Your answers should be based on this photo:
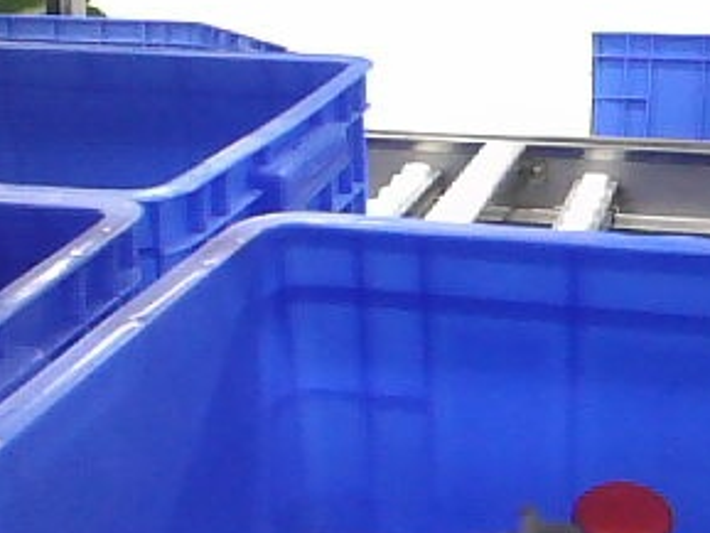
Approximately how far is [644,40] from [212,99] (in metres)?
0.779

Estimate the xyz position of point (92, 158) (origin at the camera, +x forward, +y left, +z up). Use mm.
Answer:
(930, 192, 80)

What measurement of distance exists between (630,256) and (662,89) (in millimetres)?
1082

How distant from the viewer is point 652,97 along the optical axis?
150.5 cm

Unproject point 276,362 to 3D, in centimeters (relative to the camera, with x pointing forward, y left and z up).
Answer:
(53.5, 3.4, -4.2)

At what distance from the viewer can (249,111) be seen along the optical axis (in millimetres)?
878

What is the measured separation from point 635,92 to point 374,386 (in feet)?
3.504

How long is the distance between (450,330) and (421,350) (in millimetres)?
17

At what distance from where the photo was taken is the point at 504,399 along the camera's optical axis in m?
0.519

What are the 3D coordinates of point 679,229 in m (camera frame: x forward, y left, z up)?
(1.151, -0.315, 0.036)

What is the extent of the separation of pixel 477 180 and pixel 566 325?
23.92 inches

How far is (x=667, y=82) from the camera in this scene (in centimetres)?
149.5

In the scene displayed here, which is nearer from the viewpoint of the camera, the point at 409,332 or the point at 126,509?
the point at 126,509

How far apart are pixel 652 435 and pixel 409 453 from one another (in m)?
0.110

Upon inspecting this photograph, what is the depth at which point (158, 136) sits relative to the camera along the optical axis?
2.974 feet

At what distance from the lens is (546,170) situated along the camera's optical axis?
3.978 feet

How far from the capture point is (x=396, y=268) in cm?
51.4

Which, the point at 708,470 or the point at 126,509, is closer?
the point at 126,509

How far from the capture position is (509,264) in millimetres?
495

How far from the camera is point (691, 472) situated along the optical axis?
0.503m
